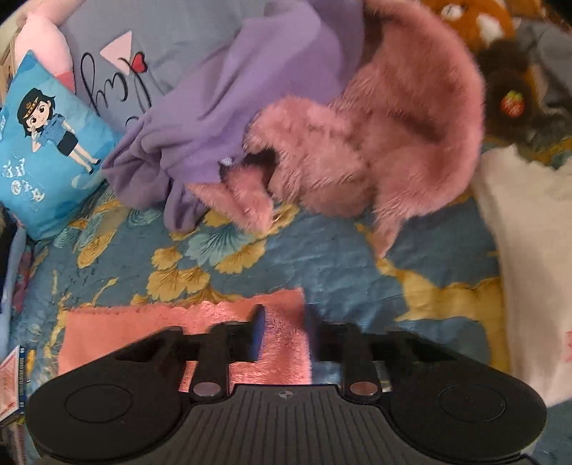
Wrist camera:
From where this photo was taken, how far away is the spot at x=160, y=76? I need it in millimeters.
387 millimeters.
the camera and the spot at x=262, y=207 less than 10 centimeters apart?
No.
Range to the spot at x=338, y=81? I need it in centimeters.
It's 19.0 centimeters away.
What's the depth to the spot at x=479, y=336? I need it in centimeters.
Depth: 13.1 centimeters.
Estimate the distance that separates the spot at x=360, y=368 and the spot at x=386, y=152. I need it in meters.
It comes to 0.162 meters.
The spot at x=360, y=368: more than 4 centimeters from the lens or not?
Yes.
